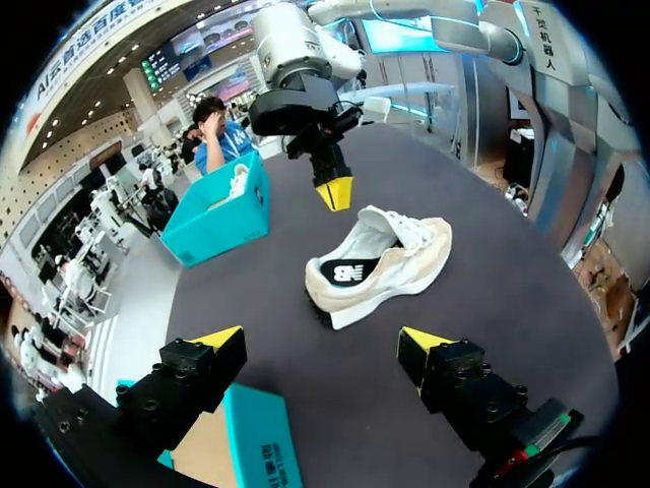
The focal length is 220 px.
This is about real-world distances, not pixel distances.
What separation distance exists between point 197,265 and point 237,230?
189 millimetres

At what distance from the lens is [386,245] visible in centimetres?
34.4

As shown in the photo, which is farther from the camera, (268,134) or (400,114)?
(400,114)

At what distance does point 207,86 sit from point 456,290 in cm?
748.8

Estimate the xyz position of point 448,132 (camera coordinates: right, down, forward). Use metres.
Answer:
(1.699, -1.576, 2.233)

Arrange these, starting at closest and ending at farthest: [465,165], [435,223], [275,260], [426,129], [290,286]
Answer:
[435,223]
[290,286]
[275,260]
[465,165]
[426,129]

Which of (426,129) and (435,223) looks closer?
(435,223)

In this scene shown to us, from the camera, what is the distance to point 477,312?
27.8 centimetres

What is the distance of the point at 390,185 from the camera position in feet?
1.878

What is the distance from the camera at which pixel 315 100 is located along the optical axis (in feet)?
0.660

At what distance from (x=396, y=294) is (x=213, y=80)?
7450 mm

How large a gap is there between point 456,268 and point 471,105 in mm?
1894

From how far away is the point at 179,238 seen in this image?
0.505 metres

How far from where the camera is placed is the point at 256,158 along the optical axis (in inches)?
27.84

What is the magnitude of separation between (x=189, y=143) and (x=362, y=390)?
360.4 cm

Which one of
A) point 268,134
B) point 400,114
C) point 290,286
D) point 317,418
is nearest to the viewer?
point 268,134

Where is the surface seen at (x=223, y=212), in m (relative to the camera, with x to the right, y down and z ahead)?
(-0.247, -0.090, 0.491)

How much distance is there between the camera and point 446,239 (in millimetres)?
329

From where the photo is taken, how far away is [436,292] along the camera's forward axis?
0.331m

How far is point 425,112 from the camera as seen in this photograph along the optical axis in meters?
2.952

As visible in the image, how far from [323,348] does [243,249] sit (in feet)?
1.179

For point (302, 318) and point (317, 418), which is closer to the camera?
point (317, 418)

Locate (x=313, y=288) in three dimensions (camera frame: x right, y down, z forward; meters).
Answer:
(-0.014, 0.055, 0.302)
